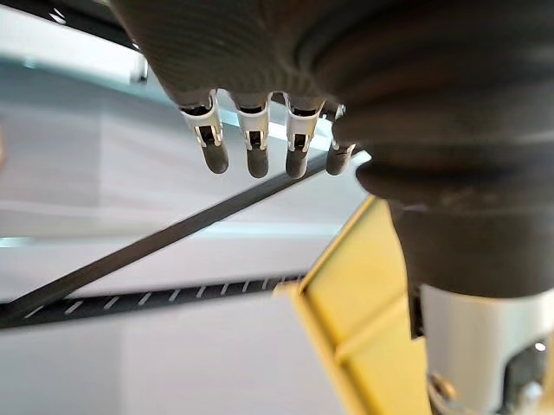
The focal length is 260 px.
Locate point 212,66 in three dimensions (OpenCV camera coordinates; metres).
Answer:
(-0.018, -0.037, 0.065)

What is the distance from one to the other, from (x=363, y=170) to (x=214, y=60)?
0.046m

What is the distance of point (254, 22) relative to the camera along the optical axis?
51mm

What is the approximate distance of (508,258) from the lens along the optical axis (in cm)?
6.9

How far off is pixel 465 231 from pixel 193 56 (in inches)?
2.92

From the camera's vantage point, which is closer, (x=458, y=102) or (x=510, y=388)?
(x=458, y=102)

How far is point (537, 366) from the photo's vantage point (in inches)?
2.45

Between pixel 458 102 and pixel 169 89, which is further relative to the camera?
pixel 169 89

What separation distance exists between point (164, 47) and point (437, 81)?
0.058m

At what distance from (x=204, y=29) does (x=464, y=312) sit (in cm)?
8.8

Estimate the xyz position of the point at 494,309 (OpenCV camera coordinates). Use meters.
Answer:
(0.049, 0.022, 0.060)

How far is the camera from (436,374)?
0.076 metres

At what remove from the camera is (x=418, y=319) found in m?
0.077

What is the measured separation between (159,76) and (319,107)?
0.072m

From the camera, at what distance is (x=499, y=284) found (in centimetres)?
6.4

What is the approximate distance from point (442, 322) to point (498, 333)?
0.012 metres

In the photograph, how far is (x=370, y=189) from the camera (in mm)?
66

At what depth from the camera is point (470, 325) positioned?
2.50 inches

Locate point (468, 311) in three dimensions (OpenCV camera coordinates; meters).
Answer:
(0.045, 0.023, 0.062)

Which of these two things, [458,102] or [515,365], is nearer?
[458,102]

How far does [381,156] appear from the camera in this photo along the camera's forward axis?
60 mm
